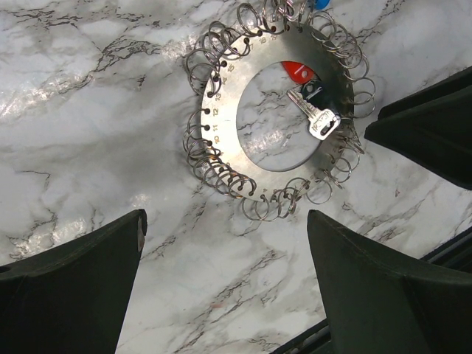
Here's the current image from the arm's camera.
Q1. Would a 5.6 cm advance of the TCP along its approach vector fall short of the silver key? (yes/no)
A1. Yes.

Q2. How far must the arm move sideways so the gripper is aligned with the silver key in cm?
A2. 7.9 cm right.

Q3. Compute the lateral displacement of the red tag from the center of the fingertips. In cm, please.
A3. 5.6 cm right.

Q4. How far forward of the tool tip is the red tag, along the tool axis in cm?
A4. Roughly 12.8 cm.

